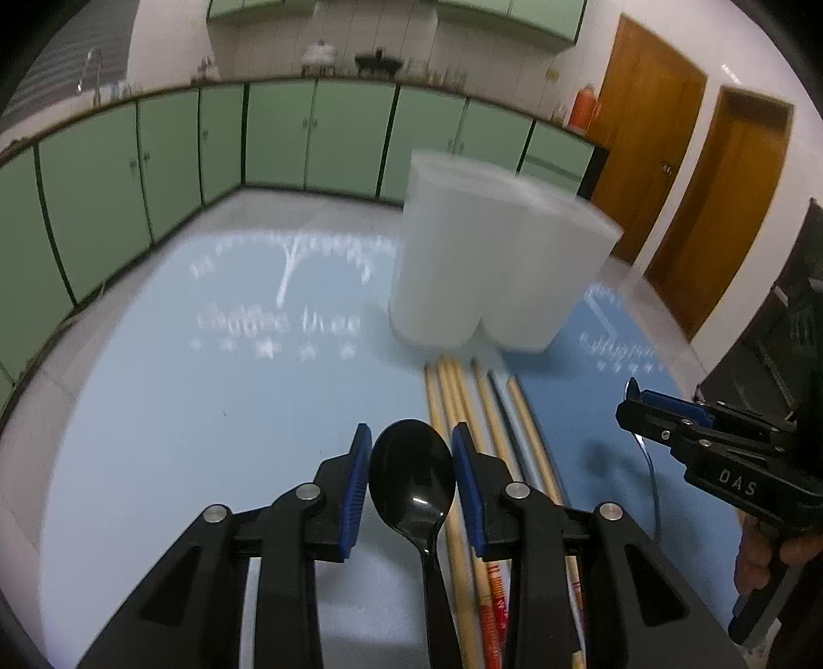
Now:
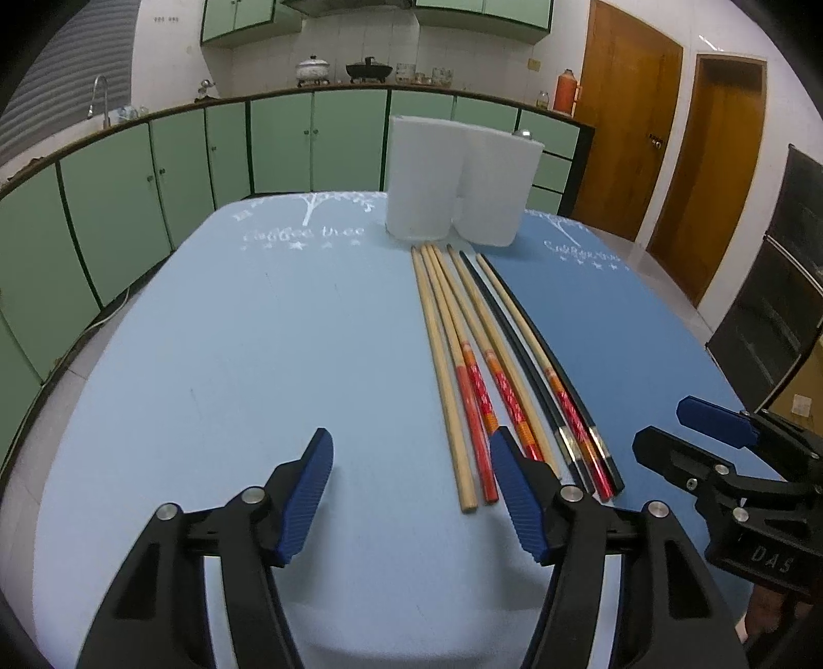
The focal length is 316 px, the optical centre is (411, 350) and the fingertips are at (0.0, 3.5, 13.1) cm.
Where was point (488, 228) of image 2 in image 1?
[525, 330]
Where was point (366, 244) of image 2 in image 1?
[363, 354]
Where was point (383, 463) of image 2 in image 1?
out of view
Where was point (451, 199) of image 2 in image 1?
[484, 294]
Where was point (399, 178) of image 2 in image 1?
[418, 256]
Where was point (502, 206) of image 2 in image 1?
[549, 306]
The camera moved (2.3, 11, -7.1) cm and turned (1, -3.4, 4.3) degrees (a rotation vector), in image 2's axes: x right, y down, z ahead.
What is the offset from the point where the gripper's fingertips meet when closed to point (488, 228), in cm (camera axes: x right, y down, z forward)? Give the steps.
Same point in image 1: (525, 330)
Lens distortion: too large to triangulate
Depth by eye ≈ 30.5 cm
Right of the camera ≈ 8.0 cm
Down from the camera ≈ -12.7 cm
From the fingertips = (right, down, depth) - fingertips = (8.0, -12.7, 30.5) - (0.0, 3.5, 13.1) = (8.0, -16.2, 17.4) cm
Between the fingers? no
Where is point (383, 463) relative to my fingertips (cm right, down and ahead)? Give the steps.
Same point in image 1: out of view, so can't triangulate
Depth by eye ≈ 13.6 cm
Right of the camera ≈ -1.3 cm
Down from the camera ≈ 5.1 cm
From the fingertips = (right, down, depth) - fingertips = (-1.3, 5.1, 13.6) - (0.0, 3.5, 13.1) = (-1.3, 1.6, 0.5) cm
Between the fingers? maybe
